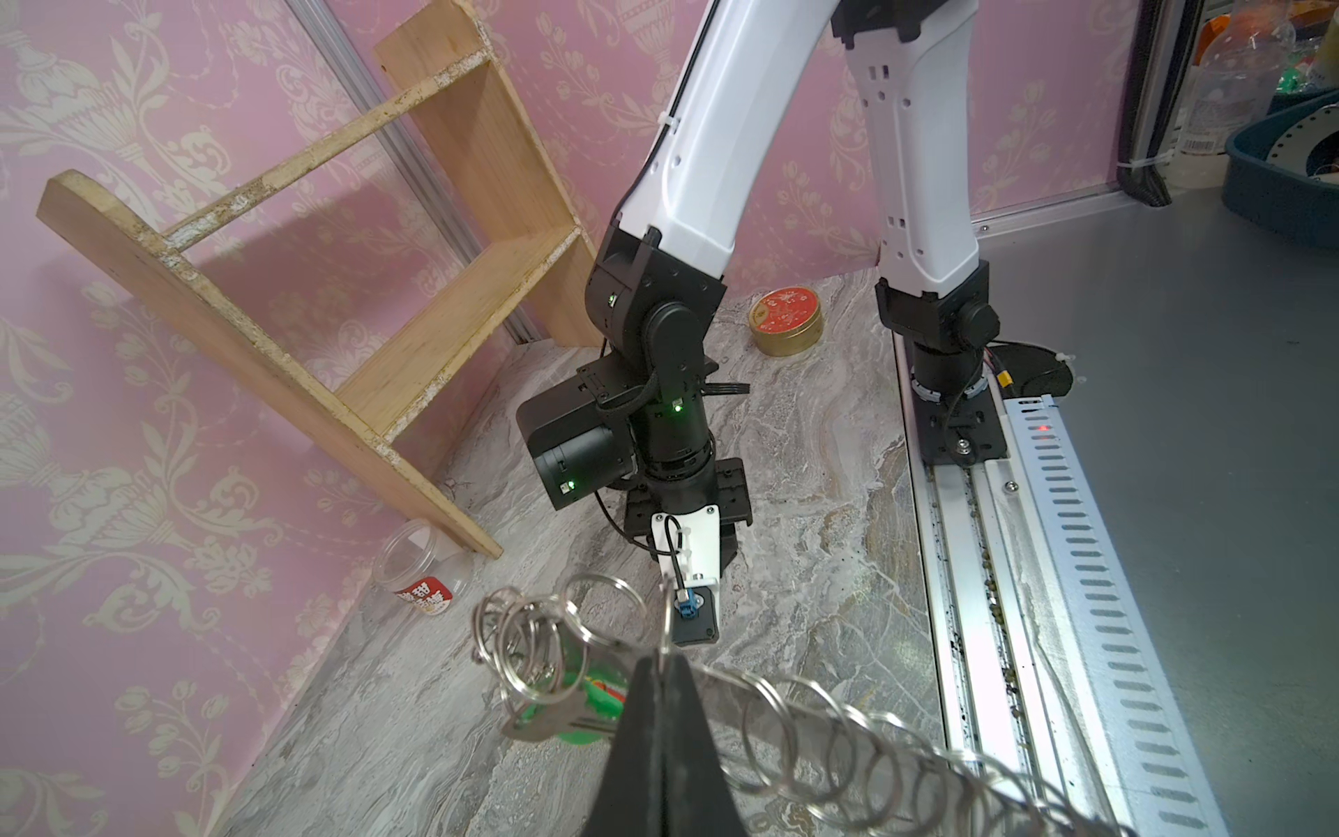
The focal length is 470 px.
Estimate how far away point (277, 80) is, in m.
0.653
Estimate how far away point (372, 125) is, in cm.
45.1
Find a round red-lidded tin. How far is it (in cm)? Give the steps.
Location: (784, 319)
Edge pixels: (751, 331), (822, 312)
Size in the image = sqrt((822 - 751)^2 + (331 - 312)^2) = 73 px
Physical size ≈ 9.6 cm
Depth = focal length * physical size / size in the image = 470 * 9.6 / 73 = 61.8 cm
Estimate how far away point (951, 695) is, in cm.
34.0
